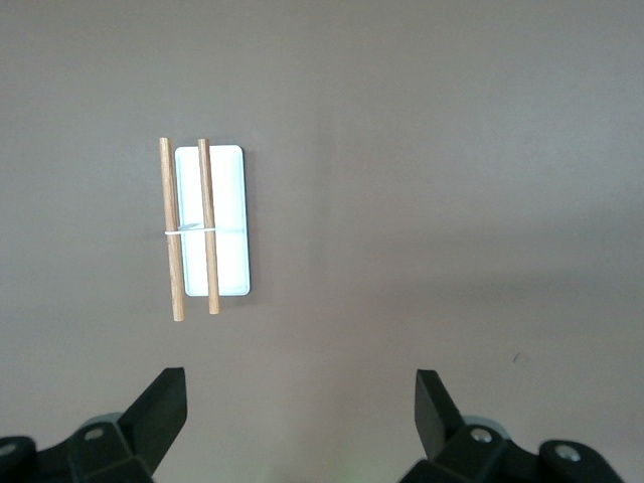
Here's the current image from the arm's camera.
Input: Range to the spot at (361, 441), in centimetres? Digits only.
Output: 67.2
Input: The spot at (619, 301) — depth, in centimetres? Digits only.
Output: 64.1
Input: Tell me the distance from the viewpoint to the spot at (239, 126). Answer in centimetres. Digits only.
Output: 60.9
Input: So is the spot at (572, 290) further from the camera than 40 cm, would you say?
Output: Yes
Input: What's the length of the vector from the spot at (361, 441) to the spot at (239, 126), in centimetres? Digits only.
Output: 56.5
